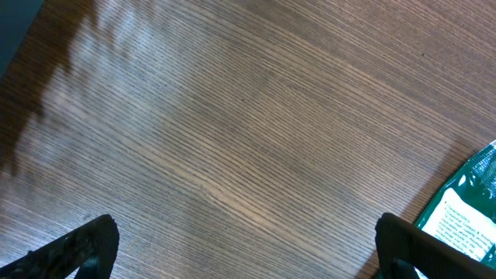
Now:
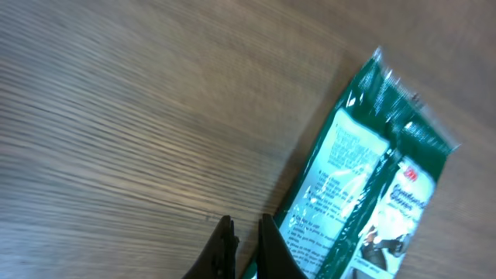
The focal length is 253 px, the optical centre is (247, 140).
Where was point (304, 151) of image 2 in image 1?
[409, 219]
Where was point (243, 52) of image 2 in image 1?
[365, 129]
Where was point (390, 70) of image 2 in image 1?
out of view
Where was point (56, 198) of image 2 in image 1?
[214, 220]
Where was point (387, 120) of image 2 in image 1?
out of view
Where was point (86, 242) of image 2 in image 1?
[224, 257]
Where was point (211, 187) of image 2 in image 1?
[322, 235]
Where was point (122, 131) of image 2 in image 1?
[266, 179]
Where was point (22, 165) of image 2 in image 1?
[200, 192]
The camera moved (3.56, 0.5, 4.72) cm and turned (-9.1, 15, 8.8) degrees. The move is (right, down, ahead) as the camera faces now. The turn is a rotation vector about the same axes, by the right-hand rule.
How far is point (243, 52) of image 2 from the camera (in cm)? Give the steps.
In image 1: (365, 129)
Lens distortion: small
Corrected for the turn = (365, 129) rotated by (9.1, -15, -8.8) degrees = (288, 78)
Shift in x = 288 - 243 = 45 px
Pixels from centre = 288 - 247 = 41 px
Depth = (focal length * move right - pixels from centre * move ahead) / shift = (253 * 3.56 - 41 * 4.72) / 45 = (900.68 - 193.52) / 45 = 707.16 / 45 = 15.7 cm
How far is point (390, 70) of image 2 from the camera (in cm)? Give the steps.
In image 1: out of view, so can't triangulate
Depth by eye: about 19.5 cm
